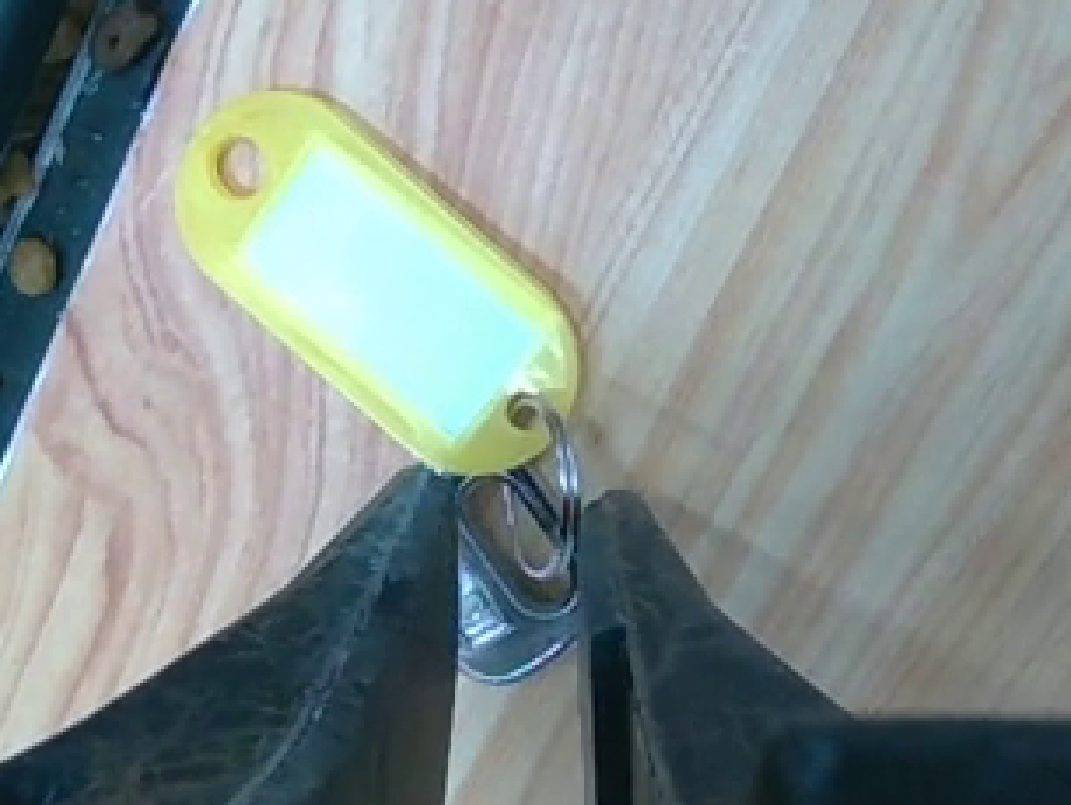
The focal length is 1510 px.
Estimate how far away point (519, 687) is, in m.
0.161
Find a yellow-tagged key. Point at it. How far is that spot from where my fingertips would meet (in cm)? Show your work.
Where the fingertips would meet: at (512, 516), depth ≈ 14.9 cm
Yellow-tagged key: at (323, 236), depth ≈ 15.7 cm
Ahead = object depth − fingertip depth = 15.7 − 14.9 = 0.8 cm
Right of the fingertips ≈ -2.0 cm
Down from the fingertips ≈ -2.8 cm
Total distance = √(ahead² + right² + down²) = √(0.8² + (-2.0)² + (-2.8)²) = 3.5 cm
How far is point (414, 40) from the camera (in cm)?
15.2
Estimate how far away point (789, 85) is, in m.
0.144
